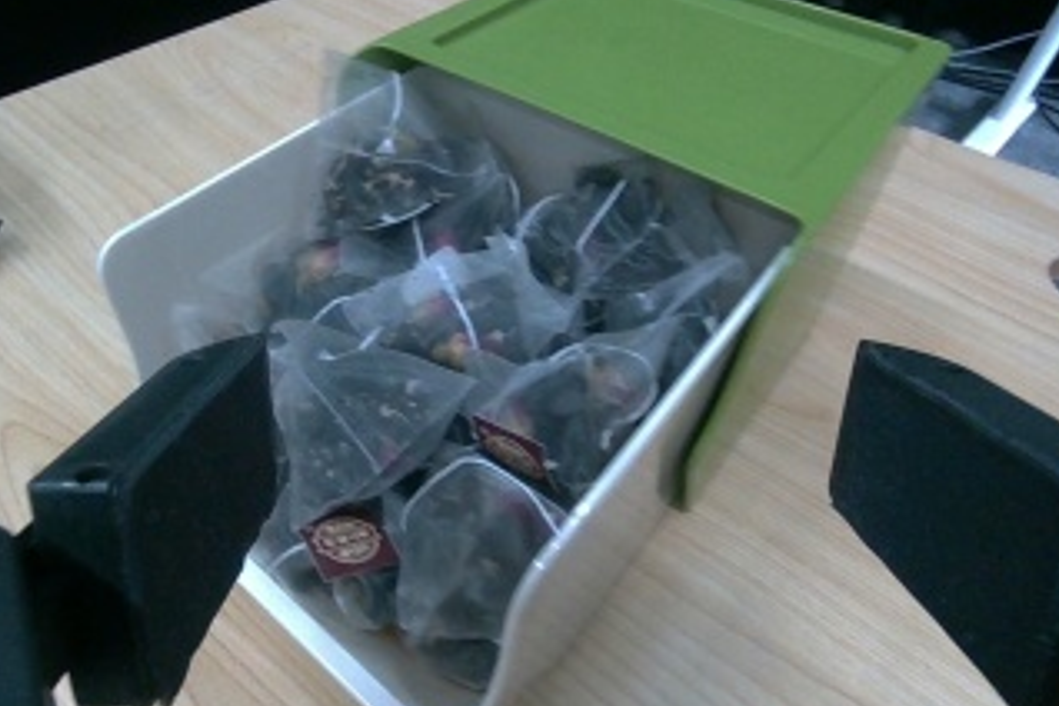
<question>Width of the dark red tag located at (348, 541) please. Measure in cm. Answer in a sentence.</question>
<answer>Edge to edge, the dark red tag located at (348, 541) spans 1.7cm.</answer>
<question>I want the one farther from the camera, the box or the dark red tag located at (348, 541). Answer in a sentence.</question>
<answer>Checking the box against the dark red tag located at (348, 541), the farther from the camera turns out to be the box.</answer>
